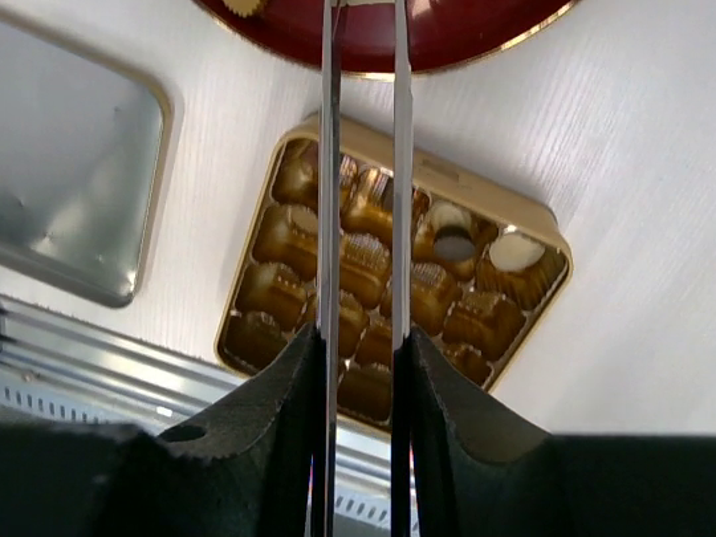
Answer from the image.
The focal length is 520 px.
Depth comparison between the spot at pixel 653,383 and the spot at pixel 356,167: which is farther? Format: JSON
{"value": "spot at pixel 653,383"}
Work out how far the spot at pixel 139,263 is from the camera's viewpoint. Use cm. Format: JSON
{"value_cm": 39.4}
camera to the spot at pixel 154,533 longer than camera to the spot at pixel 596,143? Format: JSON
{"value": false}
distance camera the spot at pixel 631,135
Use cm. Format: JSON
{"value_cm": 30.1}
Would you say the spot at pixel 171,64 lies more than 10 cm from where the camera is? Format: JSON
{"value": true}
